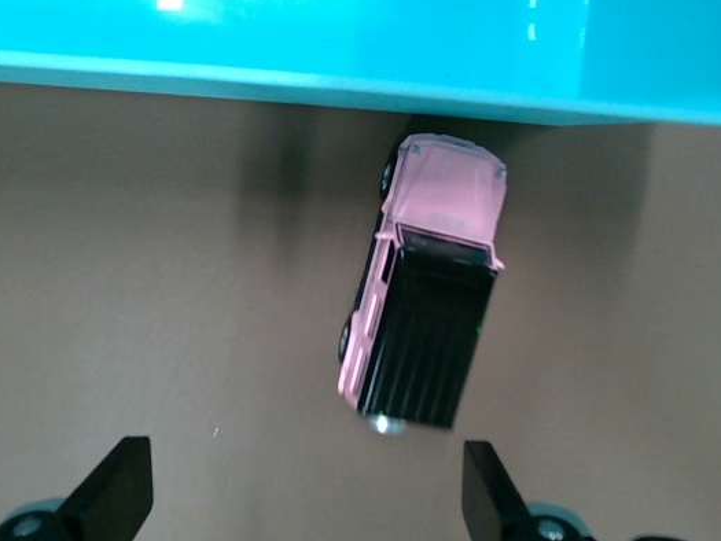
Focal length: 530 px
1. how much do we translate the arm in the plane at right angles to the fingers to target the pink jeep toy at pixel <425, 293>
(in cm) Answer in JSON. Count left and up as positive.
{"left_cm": -4.4, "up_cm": 3.9}
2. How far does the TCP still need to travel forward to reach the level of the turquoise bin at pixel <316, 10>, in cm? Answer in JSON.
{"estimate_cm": 10.2}
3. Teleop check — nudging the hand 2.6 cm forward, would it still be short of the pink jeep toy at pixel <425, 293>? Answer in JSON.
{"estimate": true}
